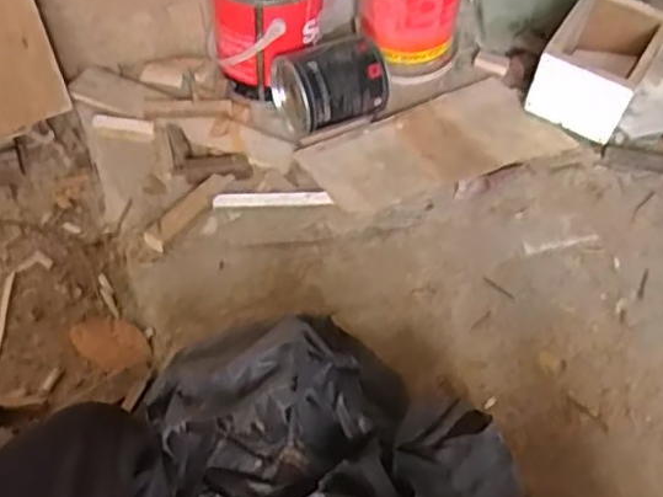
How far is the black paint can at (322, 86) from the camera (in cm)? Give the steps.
Edge pixels: (271, 101), (386, 68)
Real span ~ 15.8 cm
Span in the image = sqrt((386 - 271)**2 + (101 - 68)**2) = 120 px
Focal length ~ 770 px
Depth = focal length * real span / span in the image = 770 * 15.8 / 120 = 101.4 cm
